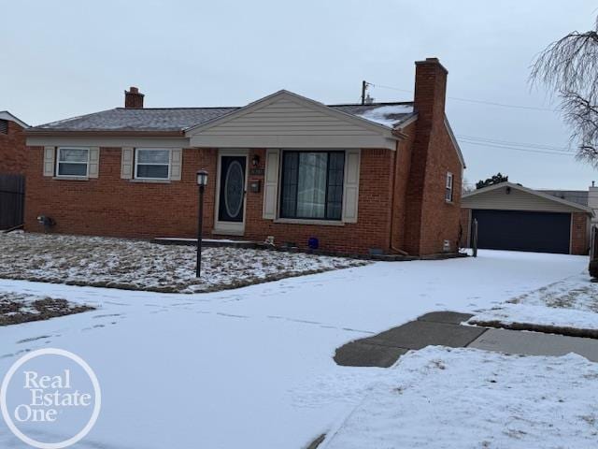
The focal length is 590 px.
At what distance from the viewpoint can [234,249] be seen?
1428cm

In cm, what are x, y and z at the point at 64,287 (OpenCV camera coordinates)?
(-337, 91, 854)

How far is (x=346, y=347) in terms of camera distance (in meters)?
5.62

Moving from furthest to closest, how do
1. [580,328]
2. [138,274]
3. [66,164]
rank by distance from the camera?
1. [66,164]
2. [138,274]
3. [580,328]

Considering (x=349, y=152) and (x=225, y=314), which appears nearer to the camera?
(x=225, y=314)

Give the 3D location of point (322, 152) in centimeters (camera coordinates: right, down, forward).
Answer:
(61, -186, 1527)

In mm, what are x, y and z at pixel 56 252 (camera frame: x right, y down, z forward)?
(-5083, 578, 12445)

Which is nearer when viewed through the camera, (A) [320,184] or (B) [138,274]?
(B) [138,274]

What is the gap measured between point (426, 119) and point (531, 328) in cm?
1047

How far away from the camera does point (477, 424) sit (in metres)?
3.64

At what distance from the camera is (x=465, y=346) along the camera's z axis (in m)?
5.73

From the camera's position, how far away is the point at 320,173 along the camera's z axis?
15.3 meters

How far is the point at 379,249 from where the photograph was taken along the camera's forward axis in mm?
14492

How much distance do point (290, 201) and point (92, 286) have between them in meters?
7.62

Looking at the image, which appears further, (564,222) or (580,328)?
(564,222)

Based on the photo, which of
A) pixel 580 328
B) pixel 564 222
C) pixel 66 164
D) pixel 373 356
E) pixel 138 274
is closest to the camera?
pixel 373 356

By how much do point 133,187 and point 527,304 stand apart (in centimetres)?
1207

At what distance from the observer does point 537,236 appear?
102 ft

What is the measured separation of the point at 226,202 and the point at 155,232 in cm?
233

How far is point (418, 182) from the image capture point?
52.4ft

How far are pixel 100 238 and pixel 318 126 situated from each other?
269 inches

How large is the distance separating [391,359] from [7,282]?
622 centimetres

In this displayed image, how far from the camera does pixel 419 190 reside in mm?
15930
